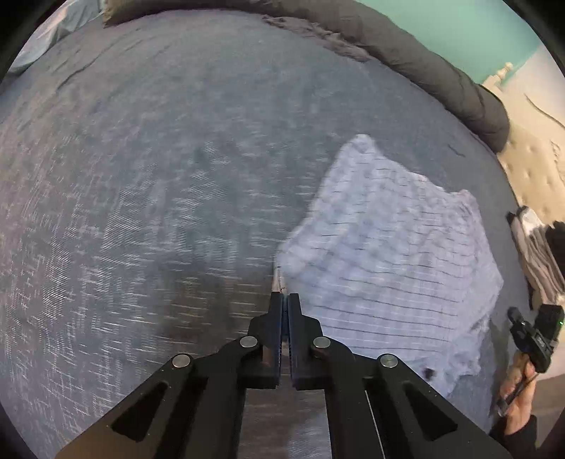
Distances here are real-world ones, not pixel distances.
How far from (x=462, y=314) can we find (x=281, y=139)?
299 mm

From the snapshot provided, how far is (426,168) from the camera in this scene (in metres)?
0.281

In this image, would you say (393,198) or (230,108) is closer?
(230,108)

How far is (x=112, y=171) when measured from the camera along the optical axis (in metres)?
0.125

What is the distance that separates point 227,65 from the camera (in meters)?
0.215

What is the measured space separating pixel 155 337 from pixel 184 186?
0.341 ft

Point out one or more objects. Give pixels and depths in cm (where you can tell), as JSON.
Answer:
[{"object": "pale checked cloth", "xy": [388, 247], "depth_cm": 18.4}, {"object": "rolled dark grey duvet", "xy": [424, 60]}, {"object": "blue-grey patterned bed sheet", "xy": [141, 212], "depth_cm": 12.6}, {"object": "pale pillow", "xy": [46, 39]}]

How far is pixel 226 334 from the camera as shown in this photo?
122mm

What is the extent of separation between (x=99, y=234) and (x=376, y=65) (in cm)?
73.2

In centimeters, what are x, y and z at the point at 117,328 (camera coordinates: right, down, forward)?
(-10.3, 5.4, 9.7)

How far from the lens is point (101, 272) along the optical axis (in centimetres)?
10.4

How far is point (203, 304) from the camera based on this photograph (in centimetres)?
12.3

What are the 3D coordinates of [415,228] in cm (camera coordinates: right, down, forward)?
(14.4, -1.3, 20.8)

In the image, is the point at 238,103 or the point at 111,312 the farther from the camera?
the point at 238,103

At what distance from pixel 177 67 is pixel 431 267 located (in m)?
0.392

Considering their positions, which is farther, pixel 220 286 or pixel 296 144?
pixel 296 144

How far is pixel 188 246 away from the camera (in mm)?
131

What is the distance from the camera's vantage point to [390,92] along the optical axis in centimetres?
37.1
